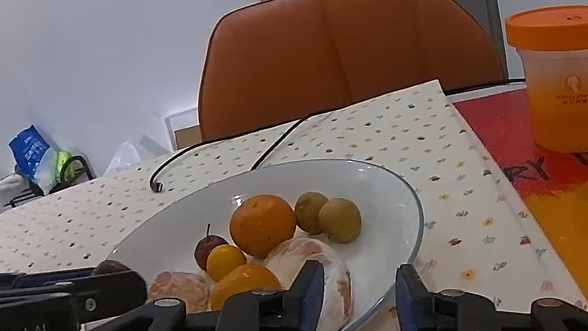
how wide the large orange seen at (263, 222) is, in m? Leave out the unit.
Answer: 0.043
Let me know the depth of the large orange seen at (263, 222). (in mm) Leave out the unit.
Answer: 272
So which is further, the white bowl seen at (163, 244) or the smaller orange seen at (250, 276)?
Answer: white bowl
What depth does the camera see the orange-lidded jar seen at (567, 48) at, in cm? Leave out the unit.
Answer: 29.1
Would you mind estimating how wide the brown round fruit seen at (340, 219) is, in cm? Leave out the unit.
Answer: 2.6
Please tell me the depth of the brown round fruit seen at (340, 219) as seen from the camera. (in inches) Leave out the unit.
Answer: 10.8
